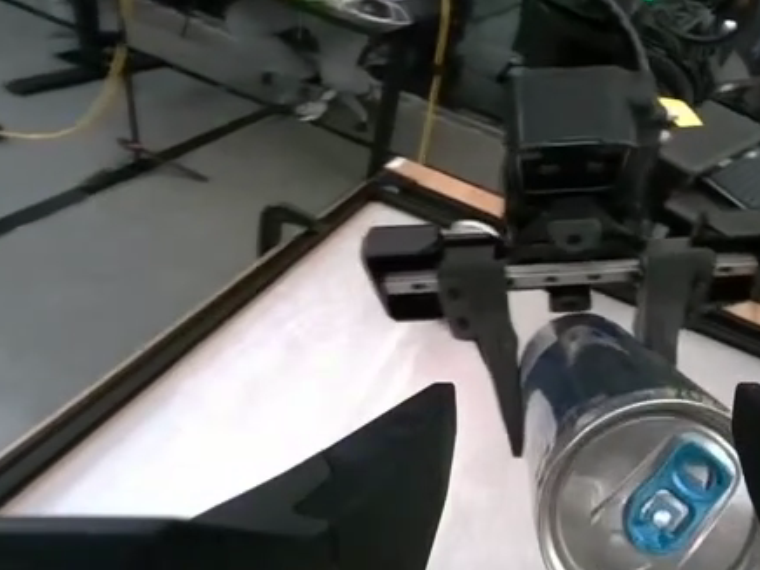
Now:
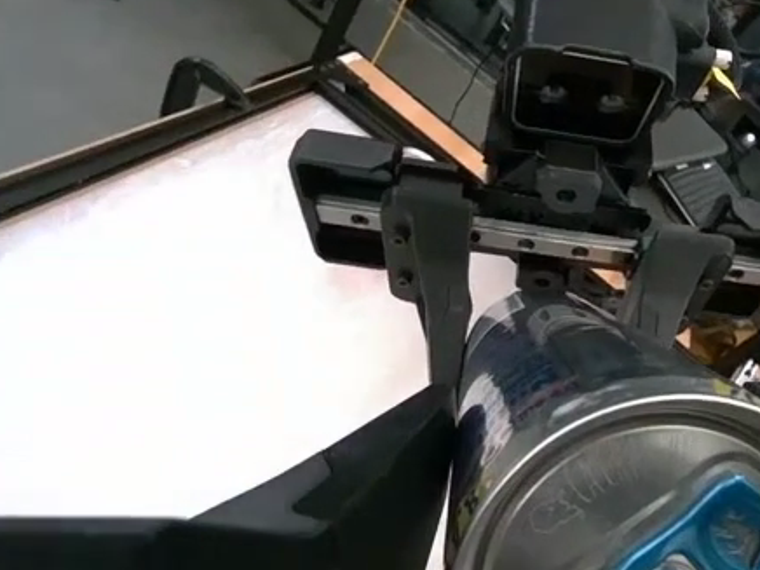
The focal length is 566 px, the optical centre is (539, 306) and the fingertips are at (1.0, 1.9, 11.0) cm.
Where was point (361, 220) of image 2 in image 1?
[419, 287]
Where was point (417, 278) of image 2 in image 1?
[472, 323]
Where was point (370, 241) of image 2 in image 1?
[429, 300]
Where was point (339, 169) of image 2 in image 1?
[397, 254]
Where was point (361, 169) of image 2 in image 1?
[414, 251]
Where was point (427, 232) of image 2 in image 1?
[473, 290]
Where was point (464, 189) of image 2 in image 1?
[495, 248]
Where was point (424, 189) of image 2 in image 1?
[465, 257]
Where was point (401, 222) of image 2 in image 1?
[453, 286]
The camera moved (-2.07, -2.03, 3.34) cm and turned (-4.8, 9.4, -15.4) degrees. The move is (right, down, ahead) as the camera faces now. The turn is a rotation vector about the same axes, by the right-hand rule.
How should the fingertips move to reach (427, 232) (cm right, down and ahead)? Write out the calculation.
Match in image 1: (473, 290)
Lens distortion: small
Without the rotation = (473, 290) rotated by (4.8, -9.4, 15.4) degrees = (390, 211)
Parallax in x = 390 - 427 = -37 px
Pixels from centre = 390 - 539 = -149 px
Depth = (focal length * move right - pixels from centre * move ahead) / parallax = (566 * (-2.07) - (-149) * 3.34) / (-37) = (-1171.62 - (-497.66)) / (-37) = -673.96 / (-37) = 18.2 cm
Right of the camera = (x - centre x) * depth / focal length = (427 - 539) * 18.2 / 566 = -3.6 cm
Down from the camera = (y - centre y) * depth / focal length = (232 - 306) * 18.2 / 566 = -2.4 cm
From the fingertips = (right, down, depth) - fingertips = (-3.6, -2.4, 18.2) - (1.0, 1.9, 11.0) = (-4.6, -4.3, 7.2) cm
Is that point where the fingertips would close? no
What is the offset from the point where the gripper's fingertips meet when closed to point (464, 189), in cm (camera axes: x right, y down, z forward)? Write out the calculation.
Match in image 1: (495, 248)
Lens distortion: small
Without the rotation = (495, 248) rotated by (4.8, -9.4, 15.4) degrees = (424, 175)
Parallax in x = 424 - 464 = -40 px
Pixels from centre = 424 - 539 = -115 px
Depth = (focal length * move right - pixels from centre * move ahead) / parallax = (566 * (-2.07) - (-115) * 3.34) / (-40) = (-1171.62 - (-384.1)) / (-40) = -787.52 / (-40) = 19.7 cm
Right of the camera = (x - centre x) * depth / focal length = (464 - 539) * 19.7 / 566 = -2.6 cm
Down from the camera = (y - centre y) * depth / focal length = (189 - 306) * 19.7 / 566 = -4.1 cm
From the fingertips = (right, down, depth) - fingertips = (-2.6, -4.1, 19.7) - (1.0, 1.9, 11.0) = (-3.6, -6.0, 8.7) cm
Is that point where the fingertips would close? no
